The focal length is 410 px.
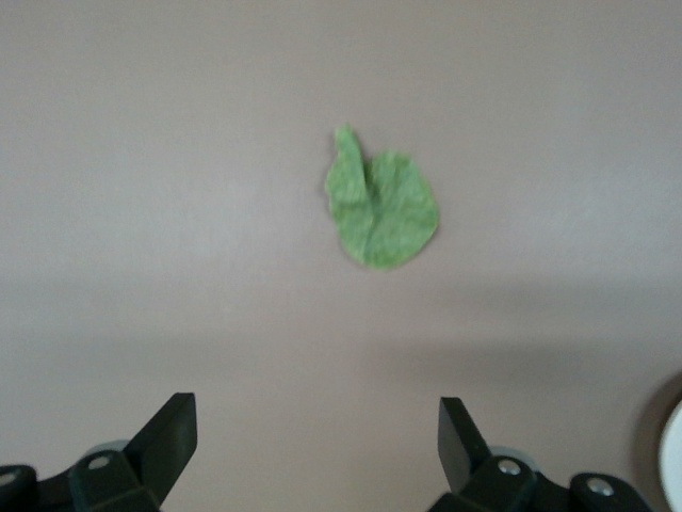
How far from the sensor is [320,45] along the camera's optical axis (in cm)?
42.1

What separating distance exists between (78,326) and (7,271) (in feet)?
0.322

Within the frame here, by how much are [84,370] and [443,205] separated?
0.422 metres

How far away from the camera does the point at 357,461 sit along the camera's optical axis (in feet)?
1.419

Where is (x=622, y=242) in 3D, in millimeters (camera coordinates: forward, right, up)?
(412, 280, 18)

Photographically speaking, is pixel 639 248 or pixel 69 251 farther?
pixel 69 251

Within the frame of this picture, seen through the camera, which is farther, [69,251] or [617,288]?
[69,251]

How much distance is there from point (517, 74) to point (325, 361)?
1.150 ft

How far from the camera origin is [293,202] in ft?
1.401

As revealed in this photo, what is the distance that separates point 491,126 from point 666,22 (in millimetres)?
193

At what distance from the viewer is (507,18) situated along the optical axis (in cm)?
41.0

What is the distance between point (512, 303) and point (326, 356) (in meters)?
0.198

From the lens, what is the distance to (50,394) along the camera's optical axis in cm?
44.7

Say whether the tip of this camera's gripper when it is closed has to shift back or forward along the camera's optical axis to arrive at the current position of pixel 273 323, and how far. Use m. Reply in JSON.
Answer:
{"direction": "forward", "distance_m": 0.268}

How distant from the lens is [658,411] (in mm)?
414

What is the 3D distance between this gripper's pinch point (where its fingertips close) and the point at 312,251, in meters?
0.274

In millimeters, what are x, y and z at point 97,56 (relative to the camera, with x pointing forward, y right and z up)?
(433, -261, 216)

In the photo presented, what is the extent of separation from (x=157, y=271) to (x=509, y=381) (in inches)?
15.18

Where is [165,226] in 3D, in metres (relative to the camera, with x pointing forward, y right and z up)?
(0.435, -0.189, 0.036)

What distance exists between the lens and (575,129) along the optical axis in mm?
410

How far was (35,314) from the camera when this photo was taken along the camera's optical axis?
0.445 metres

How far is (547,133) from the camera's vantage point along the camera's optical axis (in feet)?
1.352

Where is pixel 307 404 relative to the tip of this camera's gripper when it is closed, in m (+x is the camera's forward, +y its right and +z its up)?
(0.269, -0.028, -0.089)

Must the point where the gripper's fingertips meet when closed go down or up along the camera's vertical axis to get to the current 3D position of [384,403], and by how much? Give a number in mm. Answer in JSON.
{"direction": "down", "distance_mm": 87}
